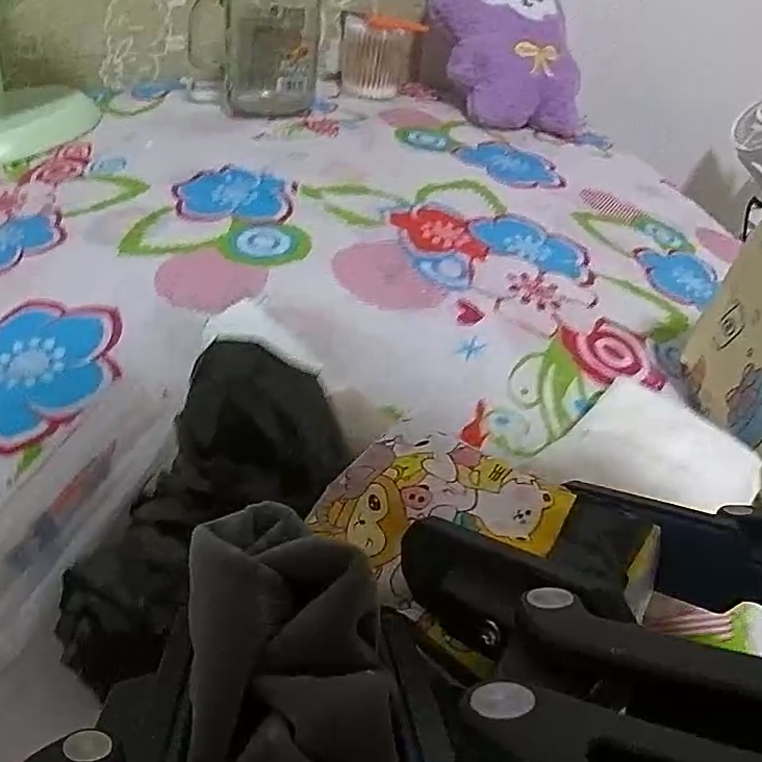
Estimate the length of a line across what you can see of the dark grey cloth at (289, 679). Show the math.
True size: about 2.8 cm
Endpoints: (191, 678), (391, 681)
Size in the image = sqrt((391 - 191)^2 + (681 - 678)^2) = 200 px
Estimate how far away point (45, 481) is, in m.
0.174
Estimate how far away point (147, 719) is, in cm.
8.2
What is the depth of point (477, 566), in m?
0.108
